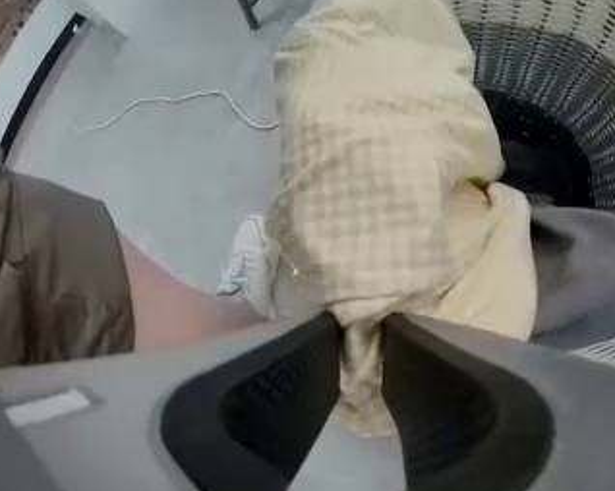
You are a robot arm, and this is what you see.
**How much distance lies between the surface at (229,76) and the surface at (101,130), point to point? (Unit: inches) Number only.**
35.0

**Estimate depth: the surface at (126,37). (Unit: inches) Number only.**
43.6

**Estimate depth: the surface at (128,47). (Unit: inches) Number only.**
45.6

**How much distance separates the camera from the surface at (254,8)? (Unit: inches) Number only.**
30.8

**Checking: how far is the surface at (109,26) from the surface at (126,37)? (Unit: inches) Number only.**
4.0

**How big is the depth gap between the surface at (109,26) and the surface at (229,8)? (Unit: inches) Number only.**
7.2

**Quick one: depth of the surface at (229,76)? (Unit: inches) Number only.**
32.0

